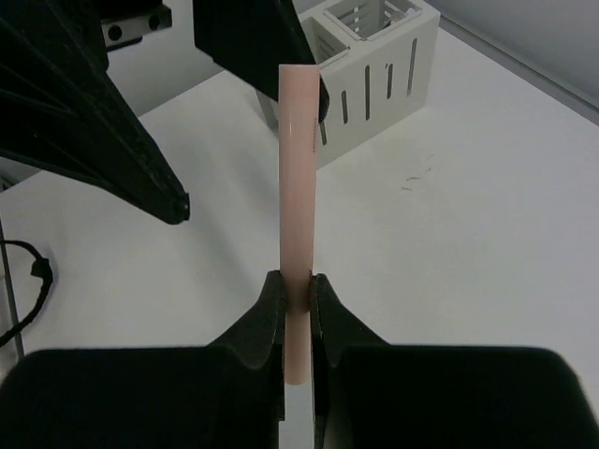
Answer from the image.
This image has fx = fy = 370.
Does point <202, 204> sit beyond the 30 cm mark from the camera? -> Yep
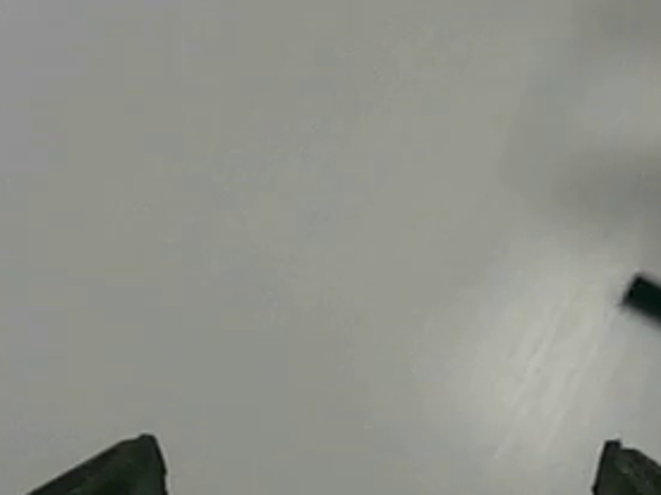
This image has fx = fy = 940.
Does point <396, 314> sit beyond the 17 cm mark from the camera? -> Yep
